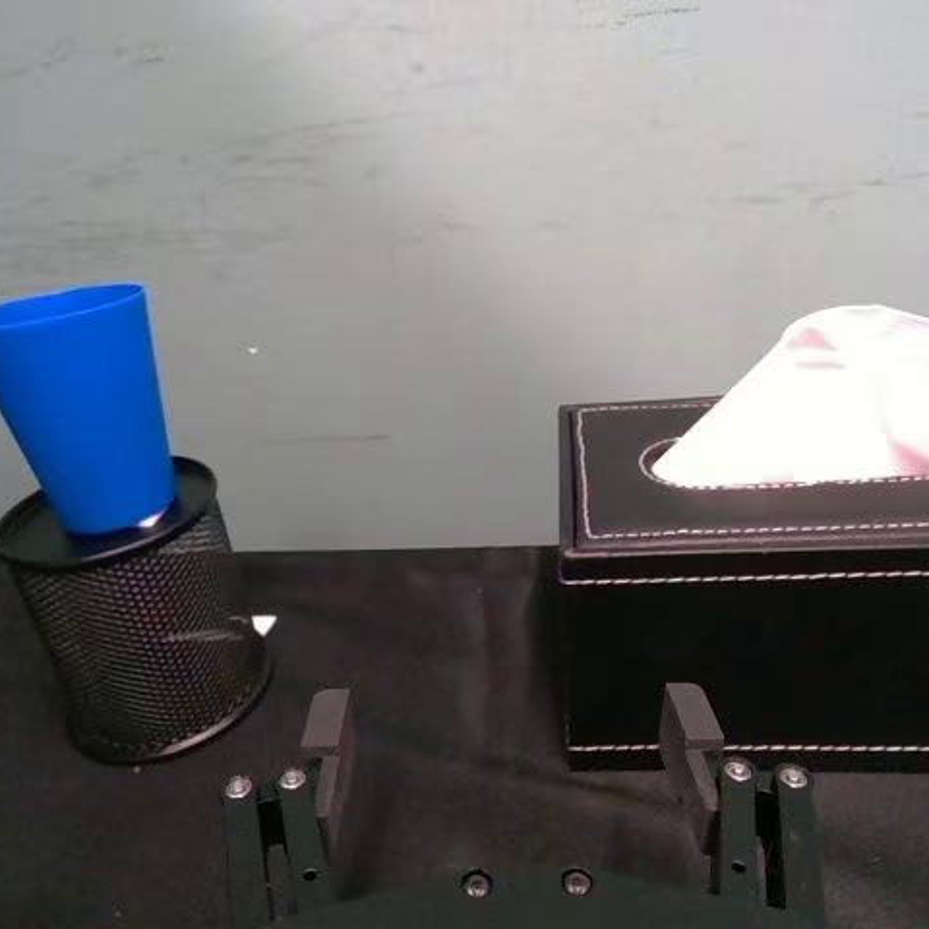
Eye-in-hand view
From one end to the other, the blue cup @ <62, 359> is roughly 9.4 cm.
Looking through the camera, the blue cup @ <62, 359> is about 24.7 cm away.
